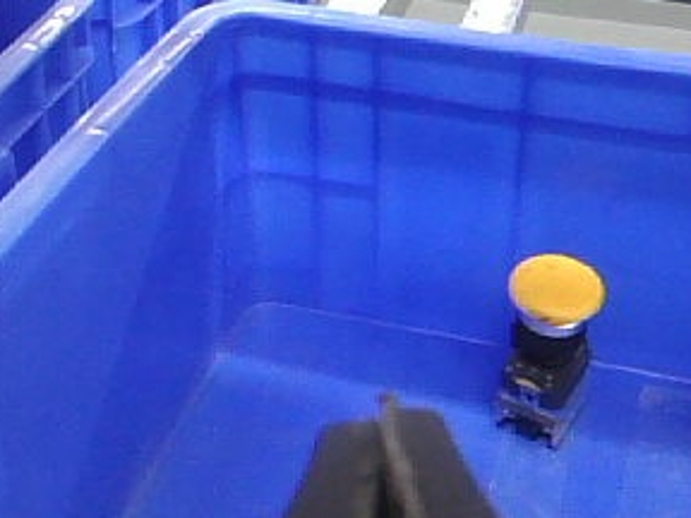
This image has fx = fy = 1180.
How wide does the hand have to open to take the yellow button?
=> Roughly 3.8 centimeters.
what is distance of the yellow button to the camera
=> Roughly 48.3 centimeters.
